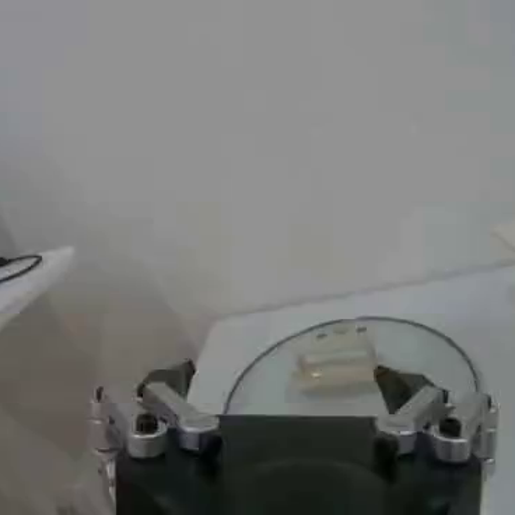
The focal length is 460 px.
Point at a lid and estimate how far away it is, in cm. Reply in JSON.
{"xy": [311, 375], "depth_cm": 52.3}
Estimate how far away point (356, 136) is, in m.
0.637
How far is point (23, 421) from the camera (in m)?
1.023
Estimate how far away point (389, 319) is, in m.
0.635
